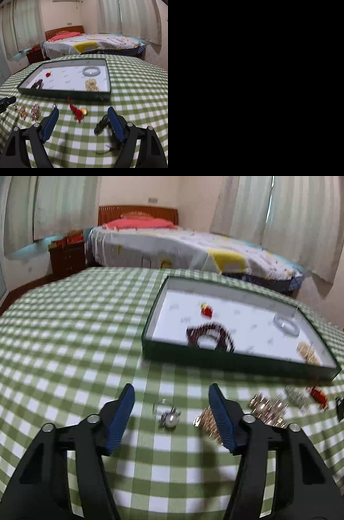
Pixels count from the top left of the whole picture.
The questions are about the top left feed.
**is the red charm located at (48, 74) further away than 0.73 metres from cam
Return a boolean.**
False

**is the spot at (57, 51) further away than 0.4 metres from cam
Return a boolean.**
True

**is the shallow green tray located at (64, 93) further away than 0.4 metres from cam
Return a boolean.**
False

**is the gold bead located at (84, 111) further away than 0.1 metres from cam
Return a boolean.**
True

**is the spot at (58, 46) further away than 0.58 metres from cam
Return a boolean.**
True

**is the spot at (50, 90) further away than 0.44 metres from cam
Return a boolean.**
False

